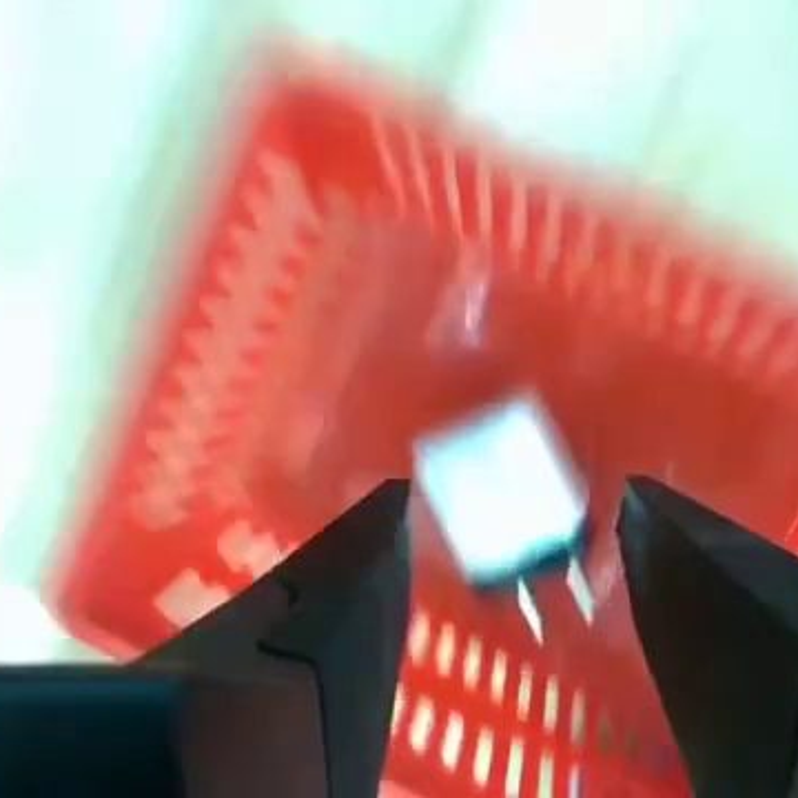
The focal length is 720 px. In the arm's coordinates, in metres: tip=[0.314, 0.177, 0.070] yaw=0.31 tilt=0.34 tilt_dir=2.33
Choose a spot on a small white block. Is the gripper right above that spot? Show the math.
Small white block: at (497, 493)
Spot straight below the gripper: (545, 462)
Offset right in the image ≈ -0.011 m
Offset up in the image ≈ -0.007 m
Image right, in the arm's axes = (cos(yaw), sin(yaw)) = (cos(0.31), sin(0.31)) = (0.952, 0.305)
Image up, in the arm's axes = (-sin(yaw), cos(yaw)) = (-0.305, 0.952)
Move = offset right · image right + offset up · image up = -0.011 · (0.952, 0.305) + (-0.007) · (-0.305, 0.952) = (-0.008, -0.010) m
Target = tip + move = (0.314, 0.177) + (-0.008, -0.010) = (0.306, 0.167) m
Distance to move = √((-0.008)² + (-0.010)²) = 0.013 m
Lined up (within 0.02 m)? 0.013 < 0.02, so yes
